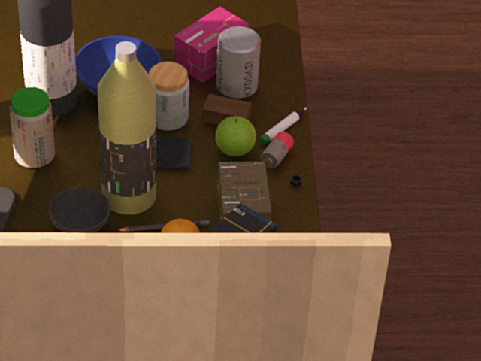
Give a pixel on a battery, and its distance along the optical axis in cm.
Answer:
(276, 150), 231.0 cm

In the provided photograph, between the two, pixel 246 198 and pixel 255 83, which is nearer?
pixel 246 198

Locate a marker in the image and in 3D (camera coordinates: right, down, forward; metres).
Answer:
[281,126], at (0.071, -0.093, 2.378)

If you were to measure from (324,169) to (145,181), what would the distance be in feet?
4.397

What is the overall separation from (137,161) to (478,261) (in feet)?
4.470

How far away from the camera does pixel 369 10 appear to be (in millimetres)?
3960

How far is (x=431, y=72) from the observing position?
3.775 meters

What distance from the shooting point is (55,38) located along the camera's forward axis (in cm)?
227.9

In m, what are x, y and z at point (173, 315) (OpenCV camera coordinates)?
(-0.081, 0.164, 1.672)

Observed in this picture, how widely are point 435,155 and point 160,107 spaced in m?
1.361

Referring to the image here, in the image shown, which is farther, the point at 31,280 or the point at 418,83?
the point at 418,83

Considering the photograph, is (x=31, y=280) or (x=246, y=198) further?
(x=246, y=198)

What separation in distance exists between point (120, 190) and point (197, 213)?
134mm

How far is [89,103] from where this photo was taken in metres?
2.422

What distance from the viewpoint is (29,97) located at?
223.2 centimetres

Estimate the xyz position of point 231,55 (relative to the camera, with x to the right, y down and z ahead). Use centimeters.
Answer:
(-1.5, -21.6, 237.5)

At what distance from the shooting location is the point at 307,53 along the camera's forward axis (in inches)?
150.12

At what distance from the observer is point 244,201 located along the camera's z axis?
2.172 m

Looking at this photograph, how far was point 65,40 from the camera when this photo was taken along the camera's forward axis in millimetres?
2296
